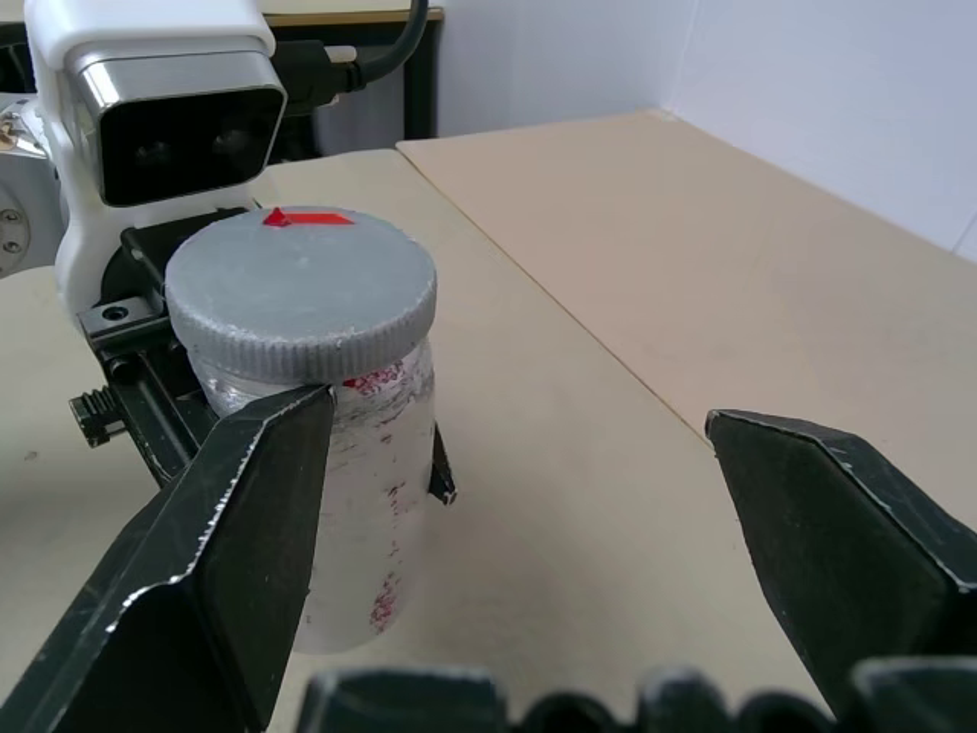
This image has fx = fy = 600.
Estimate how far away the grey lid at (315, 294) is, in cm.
11.6
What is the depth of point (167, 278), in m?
0.12
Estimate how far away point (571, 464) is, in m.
0.33
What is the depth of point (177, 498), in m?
0.06
